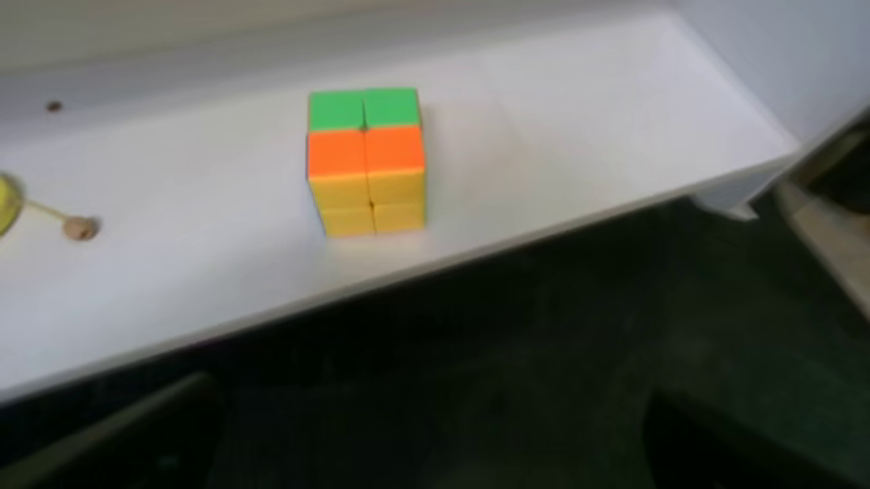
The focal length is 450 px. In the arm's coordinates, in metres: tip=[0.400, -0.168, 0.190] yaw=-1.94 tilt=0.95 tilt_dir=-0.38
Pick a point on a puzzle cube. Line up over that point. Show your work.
Puzzle cube: at (369, 162)
Where the gripper would land: (425, 434)
Gap right in the image ≈ -0.029 m
Gap up in the image ≈ 0.097 m
Image right, in the arm's axes = (cos(yaw), sin(yaw)) = (cos(-1.94), sin(-1.94)) = (-0.361, -0.933)
Image up, in the arm's axes = (-sin(yaw), cos(yaw)) = (0.933, -0.361)
Move = gap right × image right + gap up × image up = -0.029 × (-0.361, -0.933) + 0.097 × (0.933, -0.361) = (0.101, -0.008) m
New position = tip + move = (0.400, -0.168) + (0.101, -0.008) = (0.501, -0.176) m
Distance to move = √(0.101² + (-0.008)²) = 0.101 m
Already lined up (within 0.02 m)? 0.101 ≥ 0.02, so no
